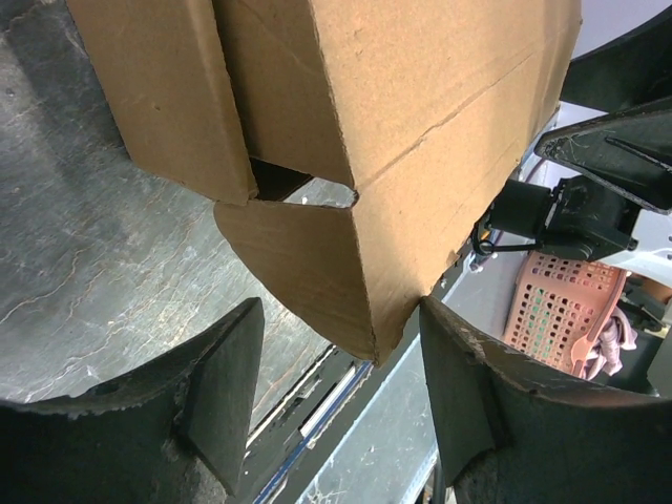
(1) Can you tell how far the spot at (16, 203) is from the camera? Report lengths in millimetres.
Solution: 121 millimetres
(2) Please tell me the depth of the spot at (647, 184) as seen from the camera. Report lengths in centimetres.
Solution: 23.5 centimetres
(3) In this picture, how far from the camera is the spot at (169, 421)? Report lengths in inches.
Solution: 2.7 inches
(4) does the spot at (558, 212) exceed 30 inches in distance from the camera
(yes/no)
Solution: no
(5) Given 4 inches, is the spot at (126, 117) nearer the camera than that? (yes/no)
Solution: no
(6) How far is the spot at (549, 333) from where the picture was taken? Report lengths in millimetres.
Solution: 842 millimetres
